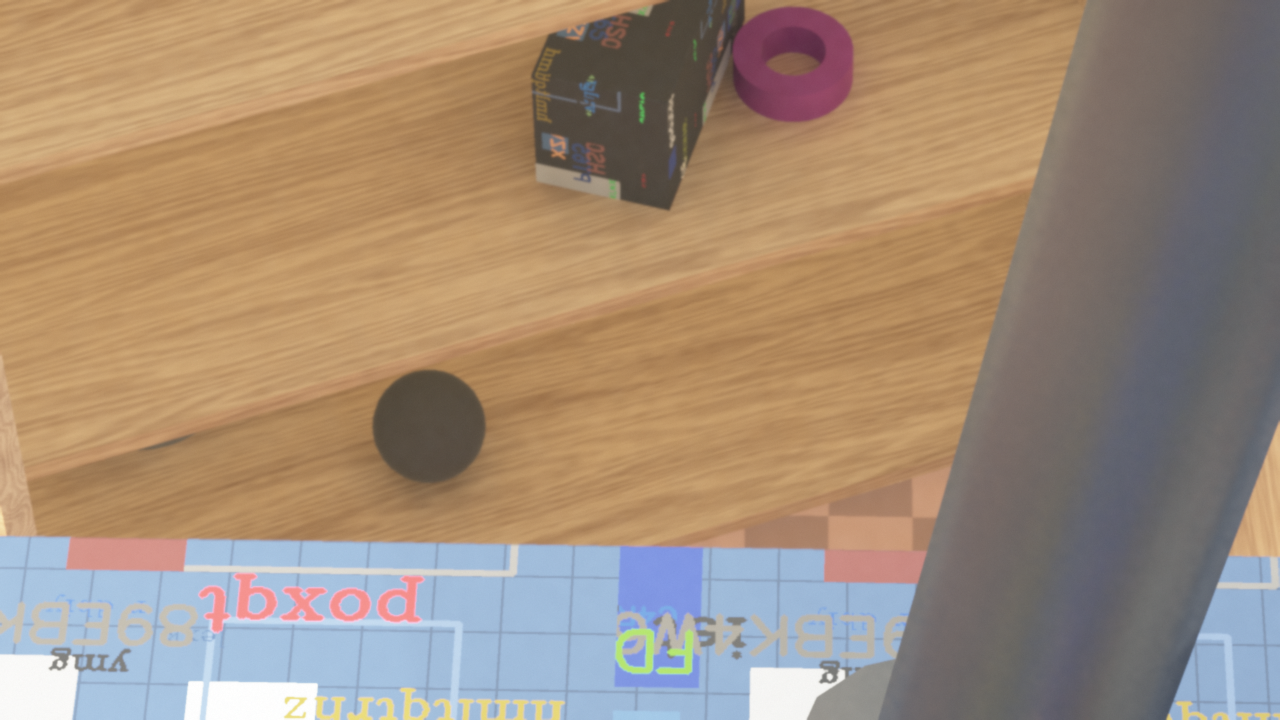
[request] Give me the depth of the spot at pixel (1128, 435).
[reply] 92.9 cm
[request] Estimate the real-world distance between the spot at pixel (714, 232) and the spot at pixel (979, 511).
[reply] 126.3 cm
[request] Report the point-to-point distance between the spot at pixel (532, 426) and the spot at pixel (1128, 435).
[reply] 150.3 cm
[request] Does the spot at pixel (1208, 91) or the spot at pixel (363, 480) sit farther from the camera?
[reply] the spot at pixel (363, 480)
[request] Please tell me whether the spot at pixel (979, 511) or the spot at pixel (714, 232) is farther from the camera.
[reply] the spot at pixel (714, 232)
